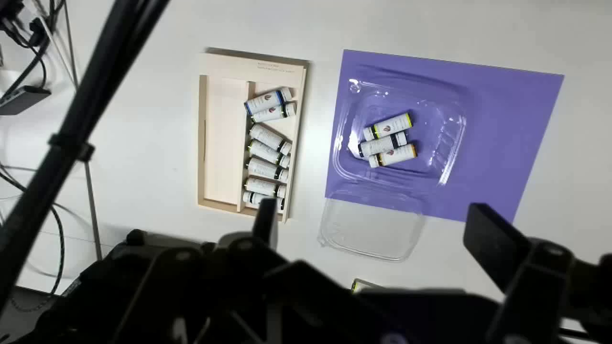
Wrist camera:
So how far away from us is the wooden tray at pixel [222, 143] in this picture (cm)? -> 64.9 cm
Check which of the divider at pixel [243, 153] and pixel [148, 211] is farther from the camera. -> pixel [148, 211]
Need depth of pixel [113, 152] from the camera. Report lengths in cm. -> 69.5 cm
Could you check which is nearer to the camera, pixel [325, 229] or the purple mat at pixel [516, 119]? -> the purple mat at pixel [516, 119]
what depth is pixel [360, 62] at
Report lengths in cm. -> 56.1 cm
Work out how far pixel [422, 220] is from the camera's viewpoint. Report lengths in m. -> 0.635 m
